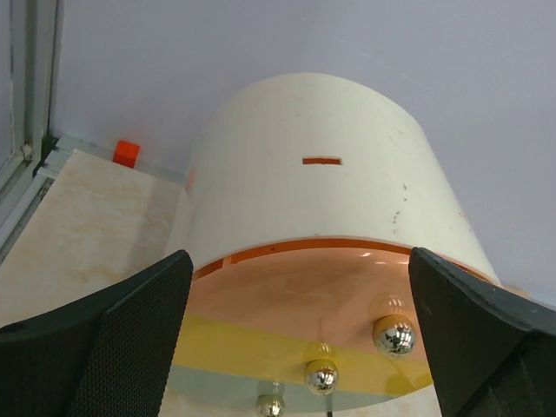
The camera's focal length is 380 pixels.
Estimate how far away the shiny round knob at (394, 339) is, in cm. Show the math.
Actual size ≈ 2.2 cm
Edges: (394, 314), (394, 358)
Size in the image = 358 − 314 = 44 px
Depth = focal length × actual size / size in the image = 380 × 2.2 / 44 = 19.0 cm
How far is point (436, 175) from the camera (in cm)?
25.4
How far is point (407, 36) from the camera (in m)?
0.38
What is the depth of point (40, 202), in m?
0.40
